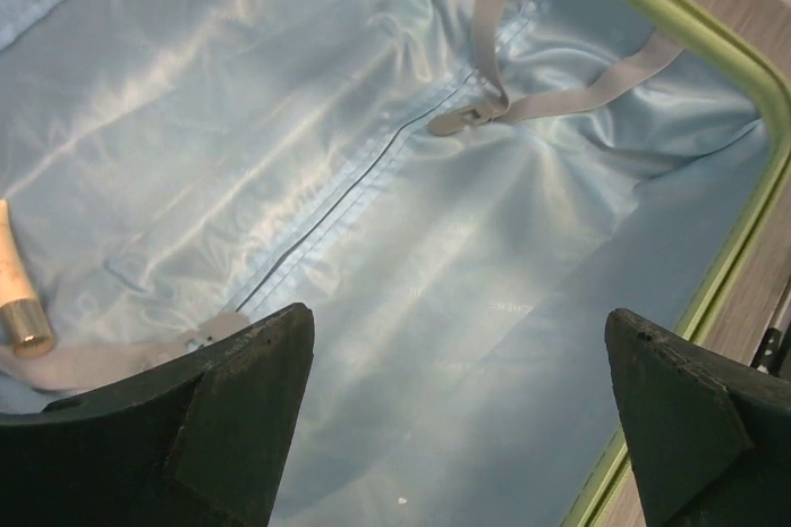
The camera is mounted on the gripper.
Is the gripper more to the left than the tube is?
Nope.
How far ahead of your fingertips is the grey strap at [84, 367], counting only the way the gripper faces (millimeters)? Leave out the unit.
46
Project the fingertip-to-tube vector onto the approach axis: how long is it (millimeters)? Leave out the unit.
76
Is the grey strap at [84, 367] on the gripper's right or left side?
left
